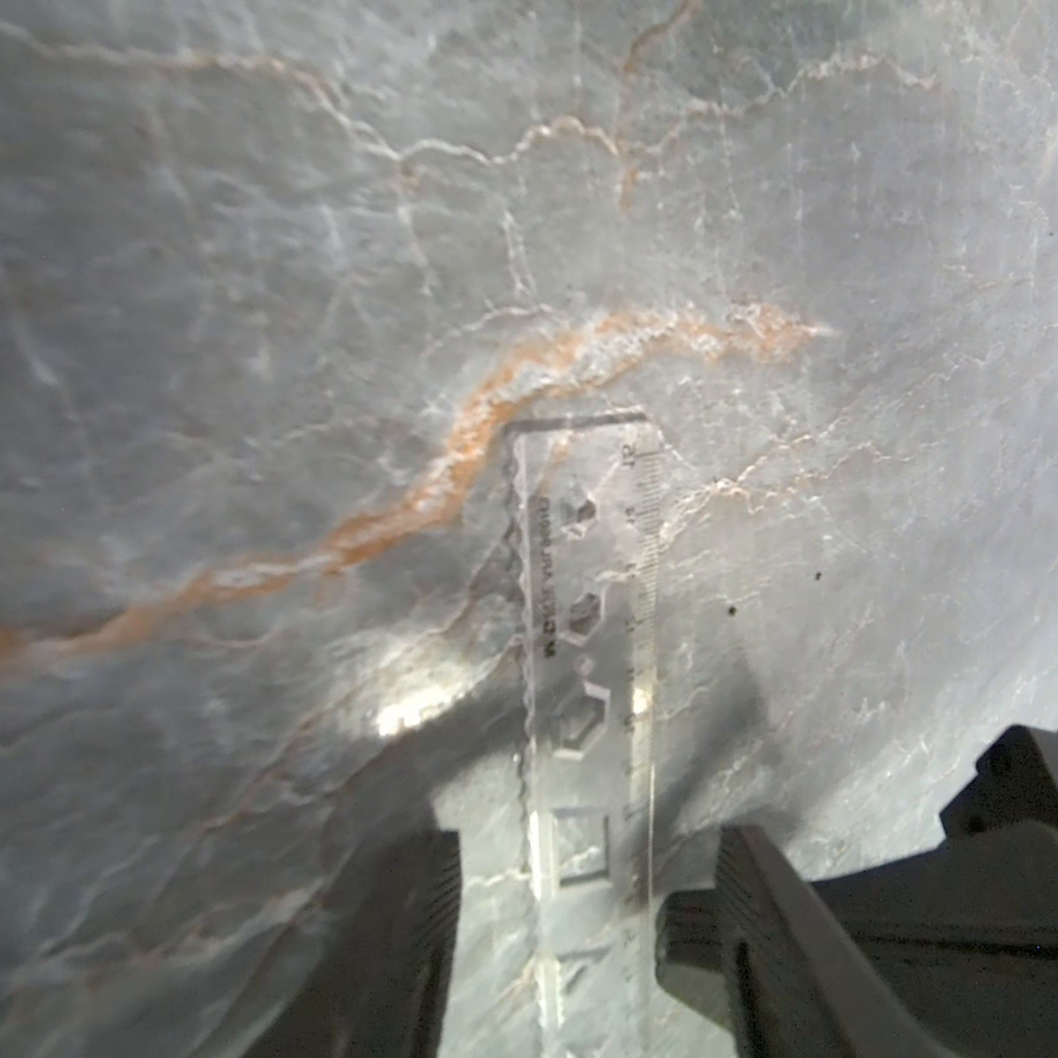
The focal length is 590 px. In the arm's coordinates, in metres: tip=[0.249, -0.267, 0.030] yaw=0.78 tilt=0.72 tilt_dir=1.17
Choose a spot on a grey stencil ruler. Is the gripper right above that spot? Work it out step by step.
Grey stencil ruler: at (590, 504)
Spot straight below the gripper: (521, 807)
Gap right in the image ≈ 0.016 m
Gap up in the image ≈ 0.050 m
Image right, in the arm's axes = (cos(yaw), sin(yaw)) = (cos(0.78), sin(0.78)) = (0.711, 0.703)
Image up, in the arm's axes = (-sin(yaw), cos(yaw)) = (-0.703, 0.711)
Move = gap right × image right + gap up × image up = 0.016 × (0.711, 0.703) + 0.050 × (-0.703, 0.711) = (-0.024, 0.047) m
New position = tip + move = (0.249, -0.267) + (-0.024, 0.047) = (0.225, -0.220) m
Length of the move = √((-0.024)² + 0.047²) = 0.053 m
Lined up (within 0.02 m)? 0.053 ≥ 0.02, so no
